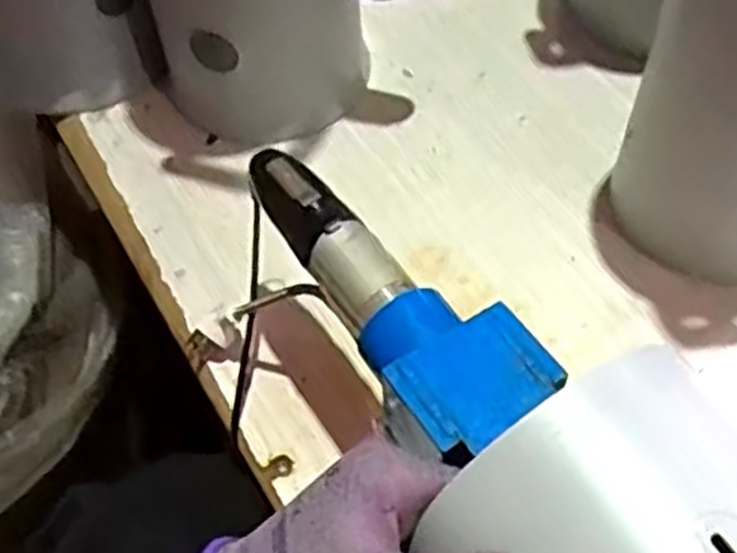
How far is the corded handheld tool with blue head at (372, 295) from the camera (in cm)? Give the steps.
Edges: (256, 154), (503, 434)
Physical size ~ 19.6 cm
Size in pixels = sqrt((503 - 256)**2 + (434 - 154)**2) = 373 px
Focal length ~ 880 px
Distance from the camera = focal length * physical size / size in pixels = 880 * 19.6 / 373 = 46.2 cm
